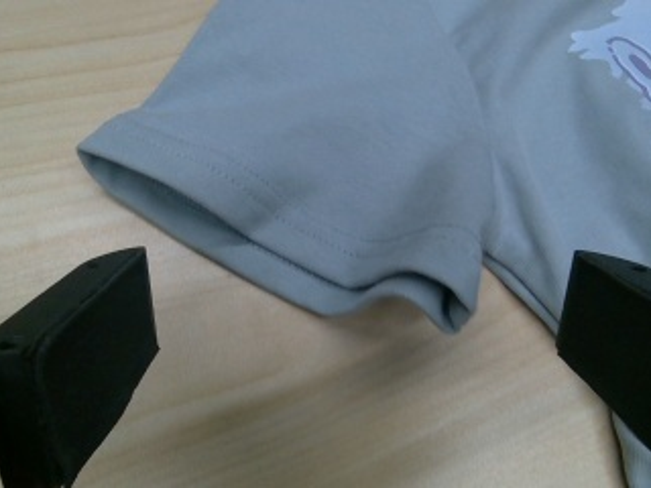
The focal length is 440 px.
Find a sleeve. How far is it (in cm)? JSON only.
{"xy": [298, 157], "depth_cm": 15.4}
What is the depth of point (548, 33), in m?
0.188
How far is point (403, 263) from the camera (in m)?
0.132
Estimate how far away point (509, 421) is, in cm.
12.9
